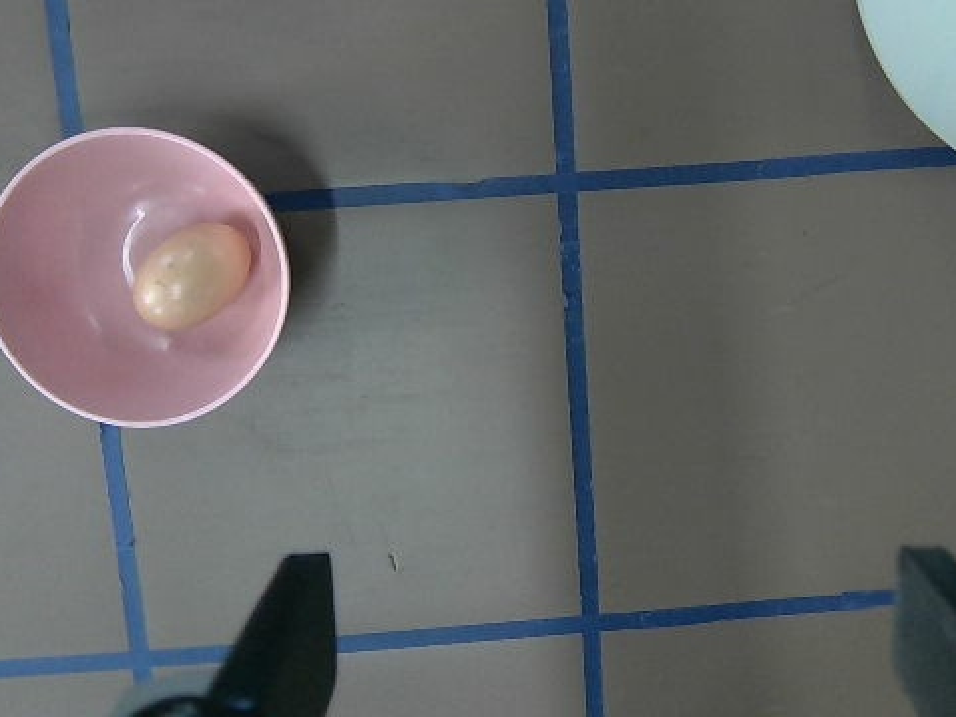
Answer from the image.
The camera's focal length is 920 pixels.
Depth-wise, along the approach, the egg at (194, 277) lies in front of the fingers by 285mm.
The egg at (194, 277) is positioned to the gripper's left.
